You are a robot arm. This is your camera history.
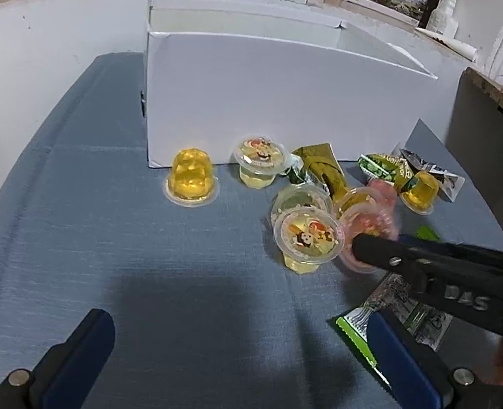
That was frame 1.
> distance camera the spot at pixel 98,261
18.8 centimetres.
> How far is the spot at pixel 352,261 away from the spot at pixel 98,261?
18.1 centimetres.
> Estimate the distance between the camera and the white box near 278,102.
24.5 centimetres.
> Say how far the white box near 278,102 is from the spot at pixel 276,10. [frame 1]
22.0 centimetres.
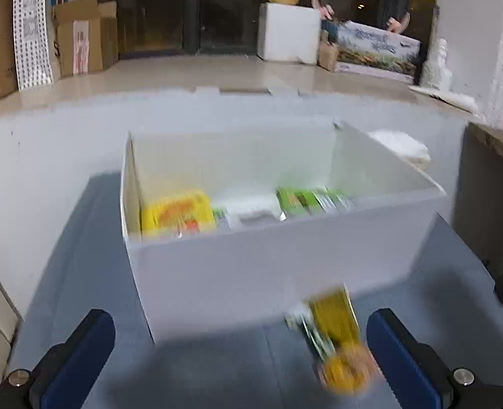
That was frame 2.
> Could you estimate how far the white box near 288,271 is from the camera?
23.3 centimetres.
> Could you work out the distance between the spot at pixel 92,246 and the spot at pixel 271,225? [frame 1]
13.5 centimetres.
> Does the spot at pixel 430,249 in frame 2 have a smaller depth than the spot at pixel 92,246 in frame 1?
No.
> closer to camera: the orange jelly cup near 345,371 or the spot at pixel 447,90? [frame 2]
The orange jelly cup near 345,371.
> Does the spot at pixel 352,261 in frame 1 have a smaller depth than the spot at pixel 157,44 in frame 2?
Yes.
